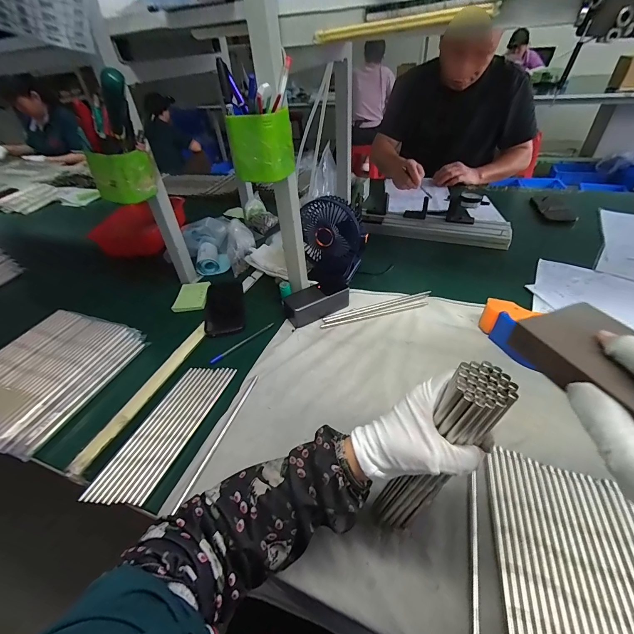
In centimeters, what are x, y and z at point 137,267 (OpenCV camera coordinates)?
(-64.2, -17.6, 113.7)

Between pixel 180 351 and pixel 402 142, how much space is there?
1.245 metres

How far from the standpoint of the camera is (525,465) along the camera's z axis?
0.402 m

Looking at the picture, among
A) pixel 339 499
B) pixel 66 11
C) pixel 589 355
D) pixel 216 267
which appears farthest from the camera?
pixel 216 267

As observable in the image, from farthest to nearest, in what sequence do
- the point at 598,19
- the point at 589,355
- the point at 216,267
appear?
1. the point at 216,267
2. the point at 598,19
3. the point at 589,355

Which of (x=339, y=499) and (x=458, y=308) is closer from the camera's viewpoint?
(x=339, y=499)

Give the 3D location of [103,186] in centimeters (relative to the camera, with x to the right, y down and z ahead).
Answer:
(-37.2, -22.7, 55.3)

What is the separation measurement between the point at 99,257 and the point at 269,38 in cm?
95.2

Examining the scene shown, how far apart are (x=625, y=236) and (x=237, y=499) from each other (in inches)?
43.42

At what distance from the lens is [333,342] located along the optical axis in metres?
0.596

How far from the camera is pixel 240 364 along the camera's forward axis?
22.45 inches

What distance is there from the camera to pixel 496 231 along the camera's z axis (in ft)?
2.682

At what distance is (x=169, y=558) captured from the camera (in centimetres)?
24.0

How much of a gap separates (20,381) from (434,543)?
2.146ft

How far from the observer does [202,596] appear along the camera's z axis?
246mm

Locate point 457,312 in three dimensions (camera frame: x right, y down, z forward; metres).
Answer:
(0.281, -0.009, 0.635)

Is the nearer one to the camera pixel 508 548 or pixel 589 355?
pixel 589 355

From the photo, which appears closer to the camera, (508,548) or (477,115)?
(508,548)

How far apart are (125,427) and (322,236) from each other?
49.1cm

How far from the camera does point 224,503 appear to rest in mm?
290

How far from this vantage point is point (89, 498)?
0.419 meters

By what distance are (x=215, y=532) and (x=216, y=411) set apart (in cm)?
23.4

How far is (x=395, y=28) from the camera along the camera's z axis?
37.6 centimetres
